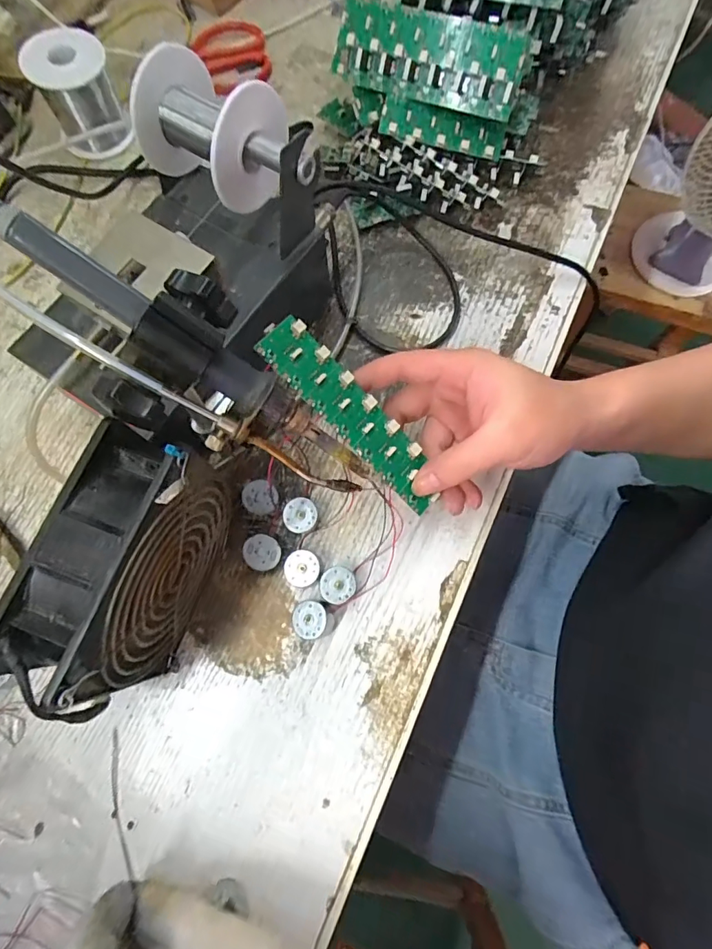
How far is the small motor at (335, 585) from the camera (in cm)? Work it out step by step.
Edge pixels: (338, 565), (338, 606)
Physical size ≈ 2.7 cm
Apparent size = 606 − 565 = 41 px
Focal length ≈ 470 px
Distance = focal length × physical size ÷ apparent size = 470 × 2.7 ÷ 41 = 31.0 cm
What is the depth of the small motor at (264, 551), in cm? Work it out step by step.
Edge pixels: (241, 553), (281, 553)
Physical size ≈ 2.6 cm
Apparent size = 281 − 241 = 40 px
Distance = focal length × physical size ÷ apparent size = 470 × 2.6 ÷ 40 = 30.6 cm
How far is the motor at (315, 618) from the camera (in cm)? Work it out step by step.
Edge pixels: (291, 622), (333, 622)
Physical size ≈ 2.7 cm
Apparent size = 333 − 291 = 42 px
Distance = focal length × physical size ÷ apparent size = 470 × 2.7 ÷ 42 = 30.2 cm
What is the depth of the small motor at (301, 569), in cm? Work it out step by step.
Edge pixels: (301, 549), (301, 589)
Physical size ≈ 2.6 cm
Apparent size = 589 − 549 = 40 px
Distance = focal length × physical size ÷ apparent size = 470 × 2.6 ÷ 40 = 30.6 cm
